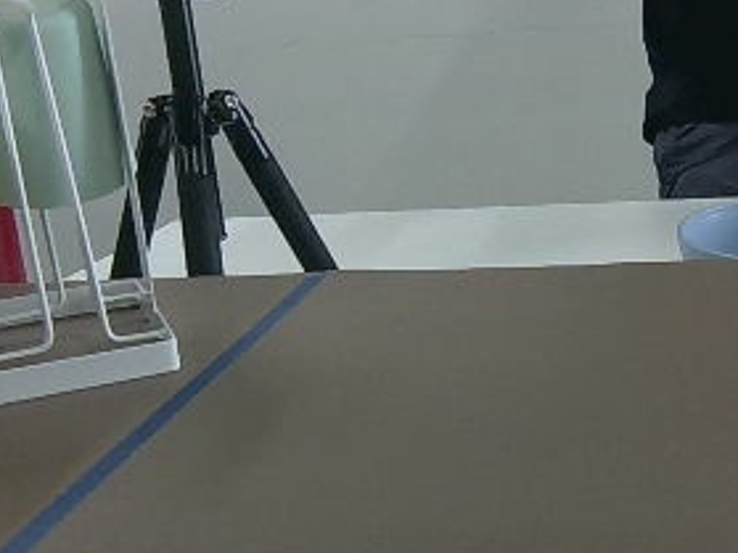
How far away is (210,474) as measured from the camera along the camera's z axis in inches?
16.81

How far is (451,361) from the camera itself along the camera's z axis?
1.710ft

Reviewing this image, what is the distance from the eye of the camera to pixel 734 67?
59.54 inches

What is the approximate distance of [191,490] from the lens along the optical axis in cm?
41.6

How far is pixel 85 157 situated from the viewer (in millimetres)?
567

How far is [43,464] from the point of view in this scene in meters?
0.455

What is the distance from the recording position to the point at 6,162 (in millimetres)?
556

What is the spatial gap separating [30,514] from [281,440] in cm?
9.0

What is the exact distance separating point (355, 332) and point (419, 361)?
5.7cm

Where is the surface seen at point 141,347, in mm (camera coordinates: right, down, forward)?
(-96, 31, 540)

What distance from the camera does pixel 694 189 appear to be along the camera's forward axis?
150.5 cm

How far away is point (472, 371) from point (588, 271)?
15.8 centimetres

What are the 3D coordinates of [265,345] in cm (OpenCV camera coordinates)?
(-4.6, 3.2, 57.0)

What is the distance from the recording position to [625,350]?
1.669 ft

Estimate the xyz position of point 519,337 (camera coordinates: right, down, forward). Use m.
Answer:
(0.067, 0.027, 0.545)

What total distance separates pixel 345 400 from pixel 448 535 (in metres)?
0.134
